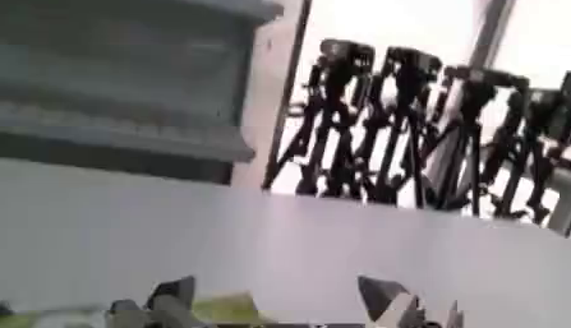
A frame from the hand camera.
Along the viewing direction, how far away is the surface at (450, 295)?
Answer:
43.7 cm
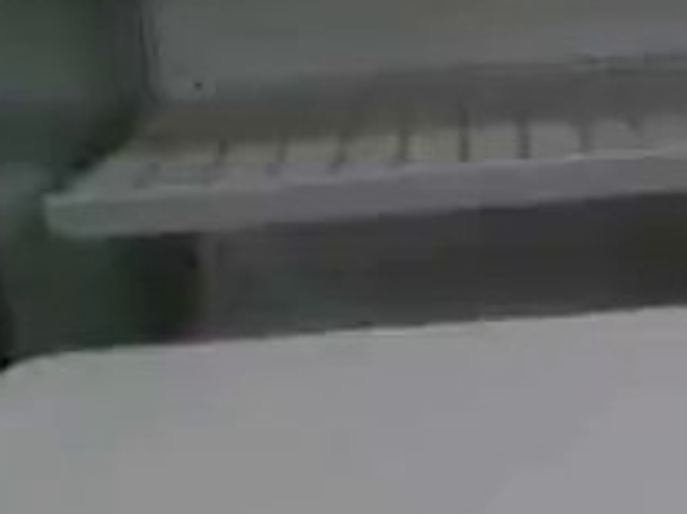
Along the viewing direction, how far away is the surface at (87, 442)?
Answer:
46.0 cm
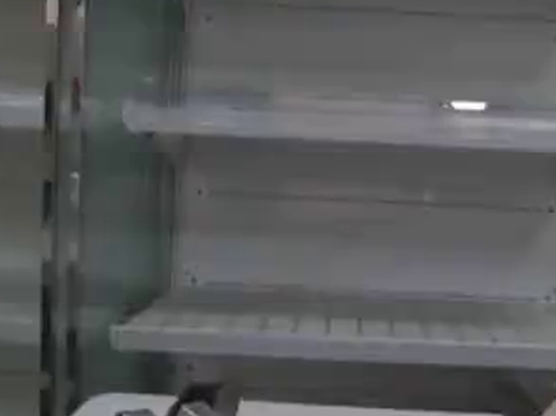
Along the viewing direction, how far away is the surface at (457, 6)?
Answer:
137.1 cm
